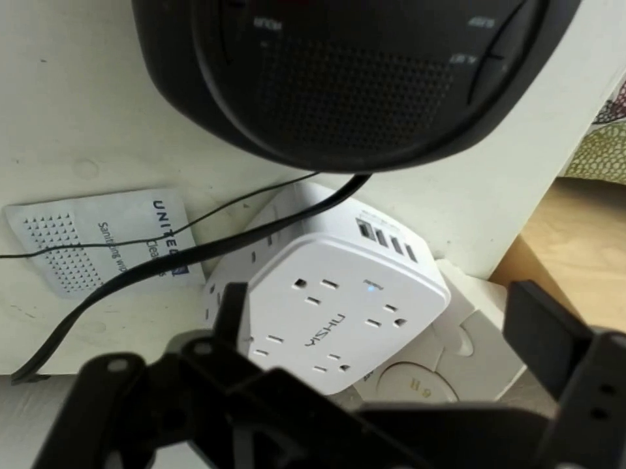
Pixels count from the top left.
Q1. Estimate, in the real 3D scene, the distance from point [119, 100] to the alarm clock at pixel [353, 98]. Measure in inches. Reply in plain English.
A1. Point [119, 100] and the alarm clock at pixel [353, 98] sit about 3.8 in from each other.

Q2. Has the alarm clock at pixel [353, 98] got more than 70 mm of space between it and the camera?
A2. yes

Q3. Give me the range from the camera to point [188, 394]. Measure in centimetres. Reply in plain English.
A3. The range from the camera to point [188, 394] is 11.2 cm.

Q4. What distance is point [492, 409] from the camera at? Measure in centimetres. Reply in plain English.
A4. The z-distance from the camera to point [492, 409] is 9.7 cm.

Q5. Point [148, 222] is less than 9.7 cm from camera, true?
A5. no

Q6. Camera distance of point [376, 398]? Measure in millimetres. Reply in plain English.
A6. Along the camera's viewing axis, point [376, 398] is 294 mm out.

